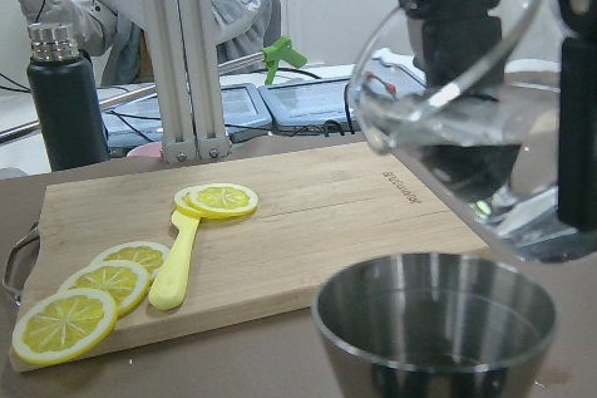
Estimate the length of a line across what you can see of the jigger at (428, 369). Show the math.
Physical size ~ 5.7 cm
Edge pixels: (334, 369), (537, 369)
Size in pixels = 537 - 334 = 203 px
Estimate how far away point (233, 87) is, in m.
1.12
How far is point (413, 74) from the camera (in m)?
0.13
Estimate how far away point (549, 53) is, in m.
0.12
